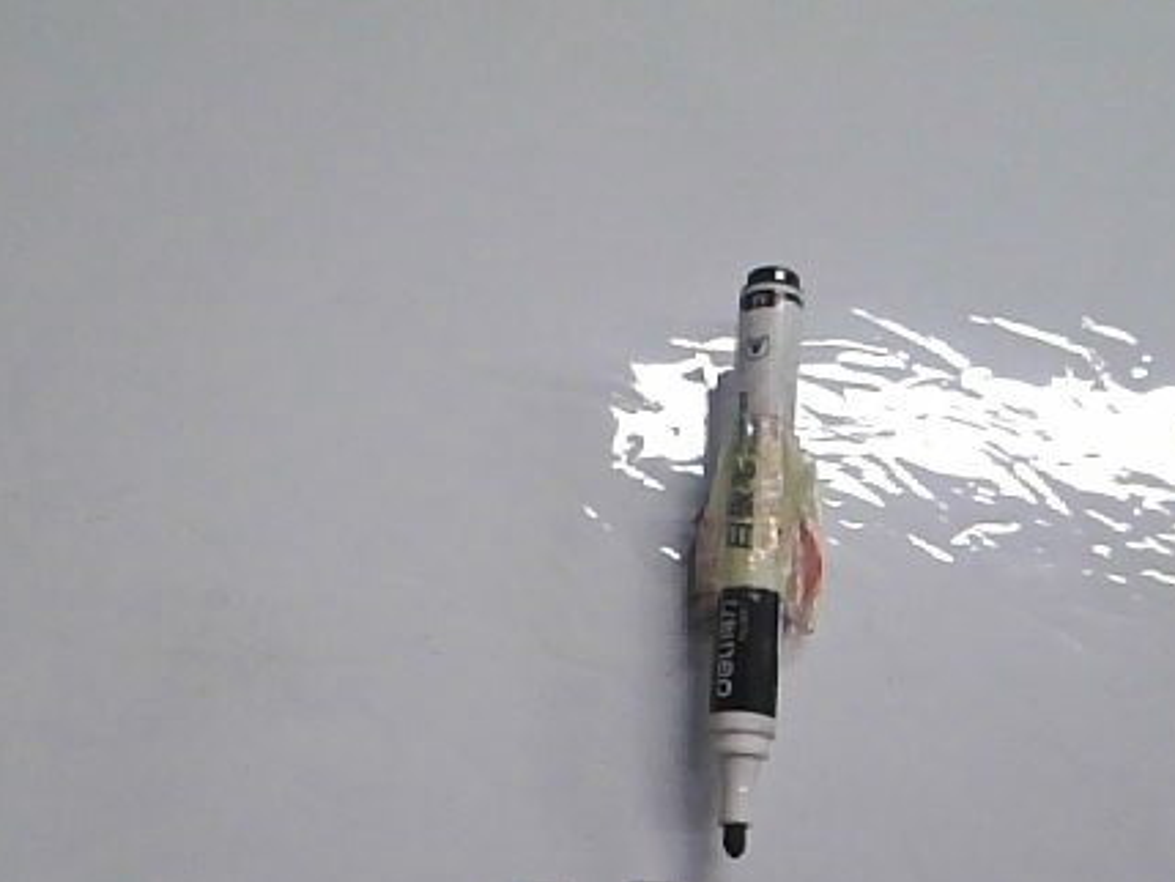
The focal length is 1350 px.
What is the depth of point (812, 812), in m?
0.31
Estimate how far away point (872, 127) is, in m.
0.38
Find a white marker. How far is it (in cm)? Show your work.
Pixel: (754, 532)
Opposite edges: (732, 855), (765, 267)
Apparent size = √((765 - 732)² + (855 - 267)²) = 589 px
Real size ≈ 13.6 cm
Distance = focal length × real size / apparent size = 1350 × 13.6 / 589 = 31.2 cm
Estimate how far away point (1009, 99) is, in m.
0.38
